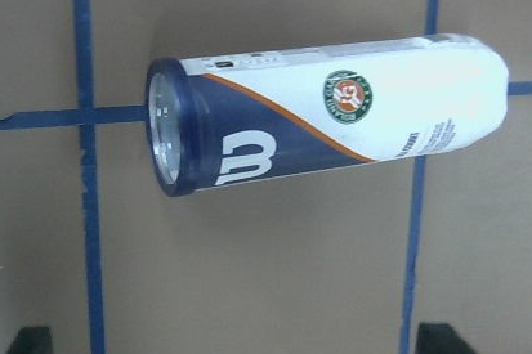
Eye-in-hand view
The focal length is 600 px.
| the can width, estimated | 0.069 m |
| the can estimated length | 0.217 m |
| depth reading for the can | 0.315 m |
